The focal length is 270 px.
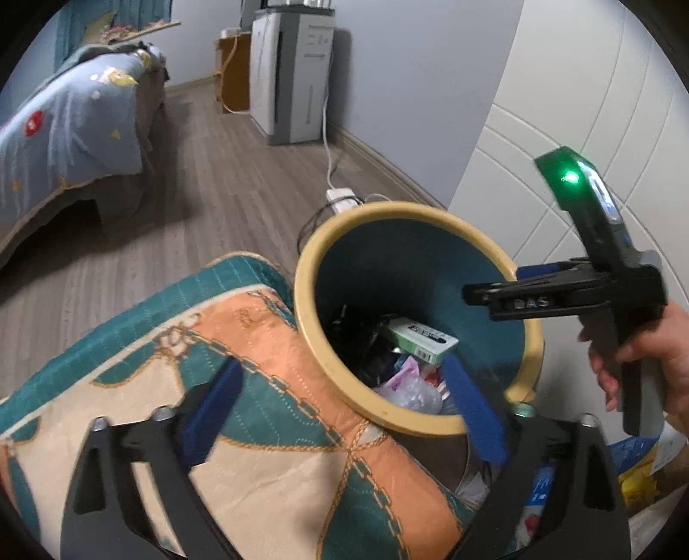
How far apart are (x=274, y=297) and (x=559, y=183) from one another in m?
0.247

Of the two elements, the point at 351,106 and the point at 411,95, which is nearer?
the point at 411,95

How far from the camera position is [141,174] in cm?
58.0

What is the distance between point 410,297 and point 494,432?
0.355 metres

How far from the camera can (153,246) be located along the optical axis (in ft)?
1.813

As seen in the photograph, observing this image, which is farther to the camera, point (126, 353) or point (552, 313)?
point (126, 353)

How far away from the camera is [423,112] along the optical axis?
1.958 ft

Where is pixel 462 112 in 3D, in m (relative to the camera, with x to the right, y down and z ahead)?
(0.284, -0.416, 0.497)

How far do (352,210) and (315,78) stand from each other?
87.4cm

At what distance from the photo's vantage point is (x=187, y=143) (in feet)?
3.065

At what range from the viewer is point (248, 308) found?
8.53 inches

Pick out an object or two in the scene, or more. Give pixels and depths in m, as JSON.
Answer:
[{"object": "rug", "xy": [181, 345], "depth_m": 0.185}]

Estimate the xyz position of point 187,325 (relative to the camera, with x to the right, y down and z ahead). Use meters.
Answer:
(-0.133, 0.035, 0.193)

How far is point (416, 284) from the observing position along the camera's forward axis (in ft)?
1.280

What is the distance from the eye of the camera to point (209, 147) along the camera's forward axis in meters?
0.911

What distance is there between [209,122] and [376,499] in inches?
63.49

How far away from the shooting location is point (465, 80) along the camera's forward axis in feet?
1.444
